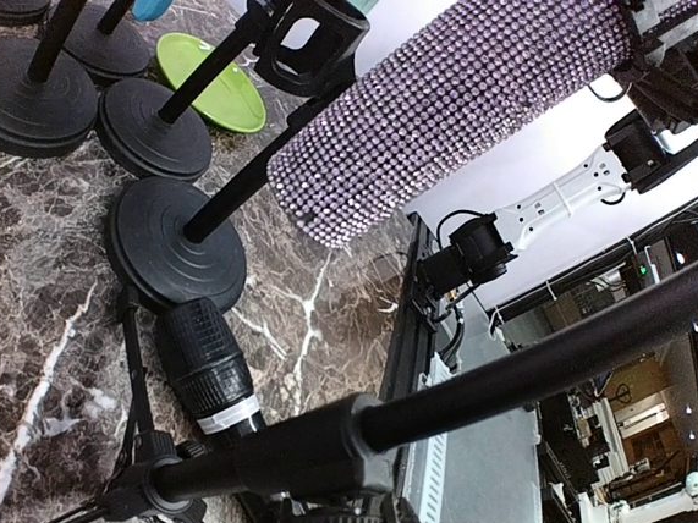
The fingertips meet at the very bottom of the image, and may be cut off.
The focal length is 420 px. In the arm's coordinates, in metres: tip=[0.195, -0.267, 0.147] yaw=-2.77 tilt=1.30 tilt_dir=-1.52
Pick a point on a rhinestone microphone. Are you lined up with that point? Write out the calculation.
Rhinestone microphone: pixel (489, 66)
Spot straight below the gripper: (338, 517)
Offset right in the image: about -0.035 m, after correcting for the viewing angle (in raw pixels, the point is right of the landing spot)
Offset up in the image: about 0.073 m
Image right, in the arm's axes = (cos(yaw), sin(yaw)) = (cos(-2.77), sin(-2.77)) = (-0.932, -0.363)
Image up, in the arm's axes = (-sin(yaw), cos(yaw)) = (0.363, -0.932)
Move = offset right * image right + offset up * image up = -0.035 * (-0.932, -0.363) + 0.073 * (0.363, -0.932) = (0.059, -0.055) m
Goal = tip + move = (0.195, -0.267) + (0.059, -0.055) = (0.254, -0.322) m
Length of the move = sqrt(0.059^2 + (-0.055)^2) = 0.081 m
Lined up (within 0.02 m)? 0.081 >= 0.02, so no
